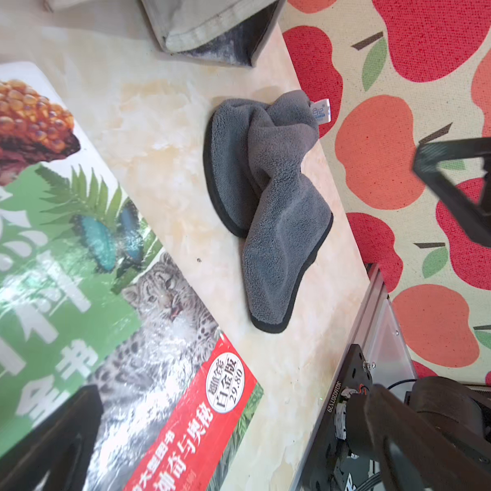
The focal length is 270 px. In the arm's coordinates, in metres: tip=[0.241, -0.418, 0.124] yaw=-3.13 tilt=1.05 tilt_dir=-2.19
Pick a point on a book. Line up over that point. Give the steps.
Book: pixel (19, 292)
Going straight down, the gripper lands at: (128, 374)
Gap right in the image ≈ -0.055 m
Gap up in the image ≈ 0.036 m
Image right, in the arm's axes = (cos(yaw), sin(yaw)) = (cos(-3.13), sin(-3.13)) = (-1.000, -0.012)
Image up, in the arm's axes = (-sin(yaw), cos(yaw)) = (0.012, -1.000)
Move = gap right × image right + gap up × image up = -0.055 × (-1.000, -0.012) + 0.036 × (0.012, -1.000) = (0.055, -0.035) m
Goal = tip + move = (0.241, -0.418) + (0.055, -0.035) = (0.296, -0.453) m
Distance to move = √(0.055² + (-0.035)²) = 0.065 m
Lined up before moving (within 0.02 m)? 0.065 ≥ 0.02, so no
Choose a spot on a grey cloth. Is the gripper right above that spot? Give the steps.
Grey cloth: pixel (269, 205)
Going straight down, the gripper lands at: (128, 374)
Gap right in the image ≈ 0.109 m
Gap up in the image ≈ 0.122 m
Image right, in the arm's axes = (cos(yaw), sin(yaw)) = (cos(-3.13), sin(-3.13)) = (-1.000, -0.012)
Image up, in the arm's axes = (-sin(yaw), cos(yaw)) = (0.012, -1.000)
Move = gap right × image right + gap up × image up = 0.109 × (-1.000, -0.012) + 0.122 × (0.012, -1.000) = (-0.108, -0.123) m
Goal = tip + move = (0.241, -0.418) + (-0.108, -0.123) = (0.133, -0.541) m
Distance to move = √((-0.108)² + (-0.123)²) = 0.164 m
Lined up (within 0.02 m)? 0.164 ≥ 0.02, so no
